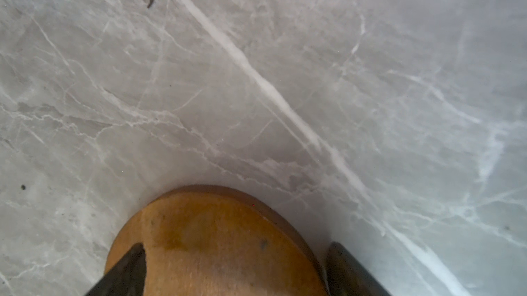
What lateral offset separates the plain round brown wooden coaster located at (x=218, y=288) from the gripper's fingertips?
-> 0.7 centimeters to the left
